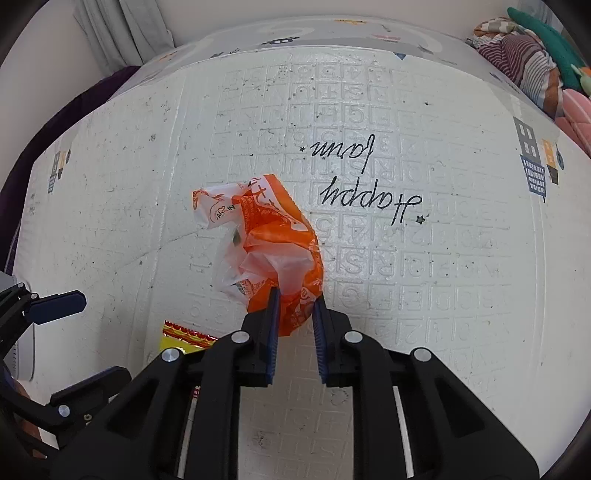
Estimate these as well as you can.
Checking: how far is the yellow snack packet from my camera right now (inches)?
~5.9 inches
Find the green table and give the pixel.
no green table in this image
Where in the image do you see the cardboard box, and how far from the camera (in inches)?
no cardboard box in view
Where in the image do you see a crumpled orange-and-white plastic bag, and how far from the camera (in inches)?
269,250, 4.7 inches
